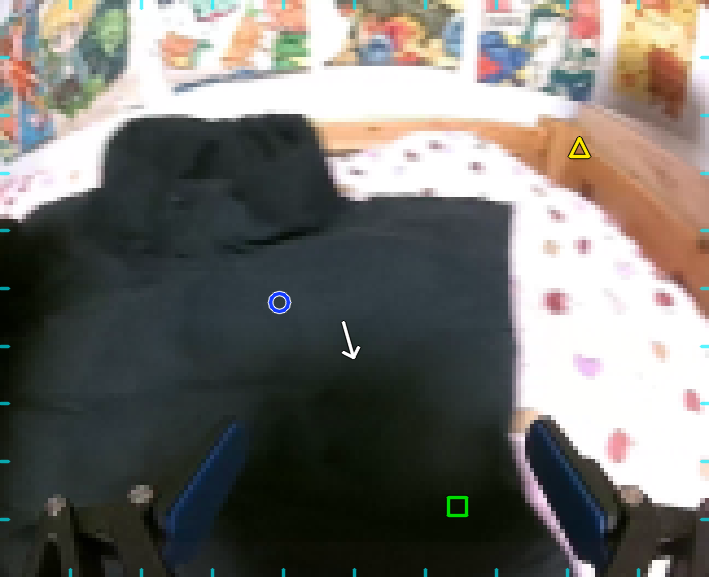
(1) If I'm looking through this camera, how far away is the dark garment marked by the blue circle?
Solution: The depth is 22.0 cm.
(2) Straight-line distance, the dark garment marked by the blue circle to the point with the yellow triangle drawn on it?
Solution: It's about 53.8 cm.
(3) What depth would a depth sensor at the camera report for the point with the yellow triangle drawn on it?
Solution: The point with the yellow triangle drawn on it sits about 45.8 cm away.
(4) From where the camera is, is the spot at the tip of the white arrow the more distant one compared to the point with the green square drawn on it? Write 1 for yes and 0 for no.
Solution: 1
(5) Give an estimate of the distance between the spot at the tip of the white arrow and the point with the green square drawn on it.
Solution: Roughly 8.8 cm in a straight line.
